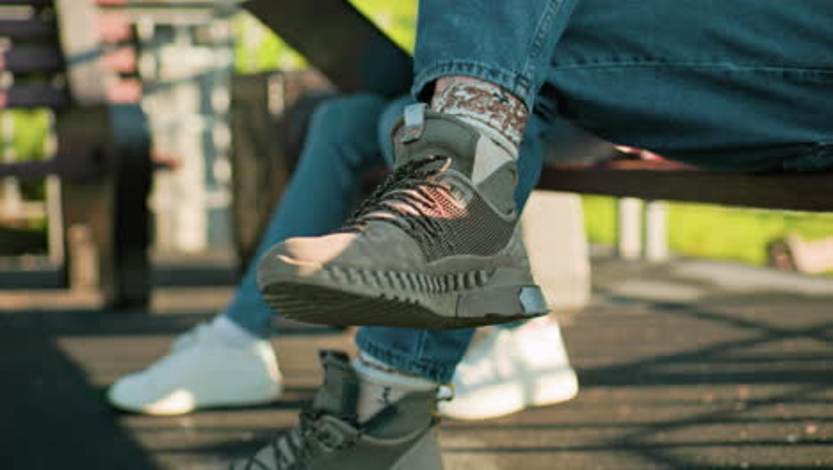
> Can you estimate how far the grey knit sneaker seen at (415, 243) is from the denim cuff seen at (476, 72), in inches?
About 7in.
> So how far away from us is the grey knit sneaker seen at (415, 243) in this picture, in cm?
About 122cm.
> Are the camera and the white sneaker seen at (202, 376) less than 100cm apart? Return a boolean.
False
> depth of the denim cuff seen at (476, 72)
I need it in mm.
About 1277mm.
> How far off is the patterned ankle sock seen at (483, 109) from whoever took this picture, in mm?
About 1285mm.
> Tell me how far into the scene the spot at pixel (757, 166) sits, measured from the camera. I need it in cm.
About 141cm.
